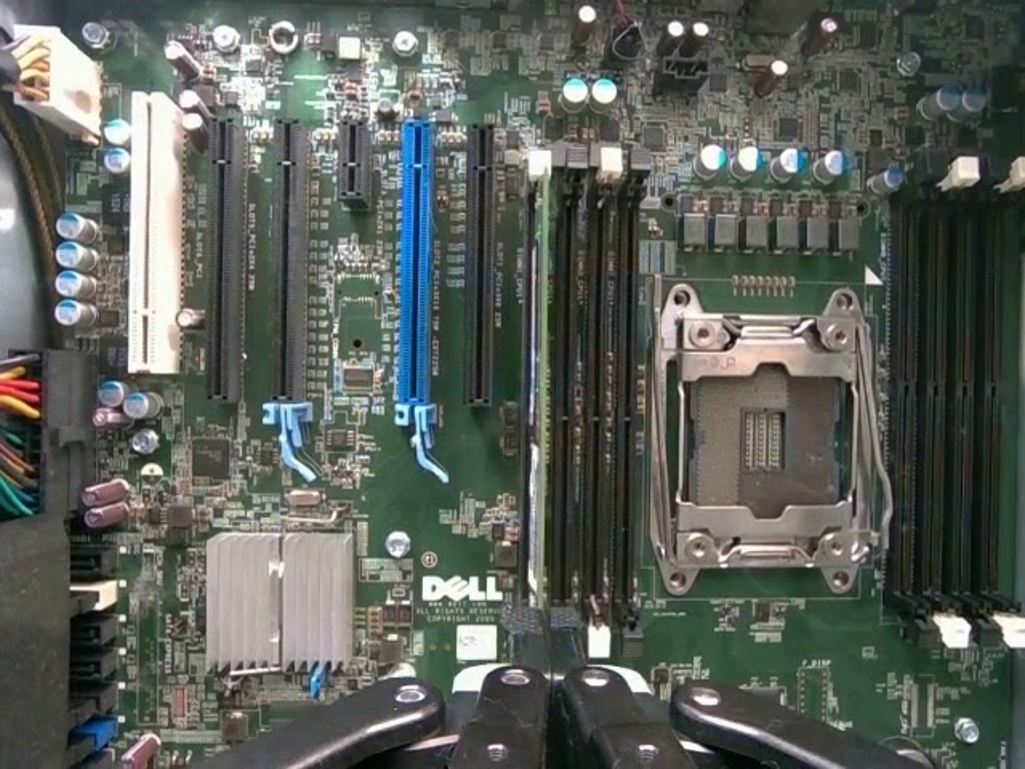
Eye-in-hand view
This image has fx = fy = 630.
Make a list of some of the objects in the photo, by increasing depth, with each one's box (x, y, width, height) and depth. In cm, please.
1. white expansion slot: [128, 91, 56, 284]; 19.5 cm
2. cylindrical capacitor: [165, 40, 37, 42]; 19.6 cm
3. blue expansion slot: [396, 119, 52, 363]; 19.7 cm
4. black memory slot: [205, 117, 42, 287]; 19.8 cm
5. cylindrical capacitor: [54, 300, 45, 28]; 19.8 cm
6. cylindrical capacitor: [54, 271, 44, 29]; 19.8 cm
7. cylindrical capacitor: [54, 242, 45, 29]; 19.8 cm
8. cylindrical capacitor: [56, 211, 43, 34]; 19.8 cm
9. cylindrical capacitor: [122, 391, 41, 29]; 19.9 cm
10. black expansion slot: [271, 119, 38, 282]; 20.0 cm
11. cylindrical capacitor: [80, 477, 51, 31]; 20.0 cm
12. cylindrical capacitor: [83, 501, 48, 28]; 20.0 cm
13. cylindrical capacitor: [754, 59, 36, 39]; 20.4 cm
14. black memory slot: [464, 125, 32, 280]; 20.6 cm
15. cylindrical capacitor: [692, 144, 35, 37]; 20.7 cm
16. cylindrical capacitor: [730, 146, 32, 35]; 20.7 cm
17. cylindrical capacitor: [769, 147, 33, 37]; 20.7 cm
18. cylindrical capacitor: [812, 151, 34, 35]; 20.8 cm
19. cylindrical capacitor: [916, 85, 45, 35]; 21.2 cm

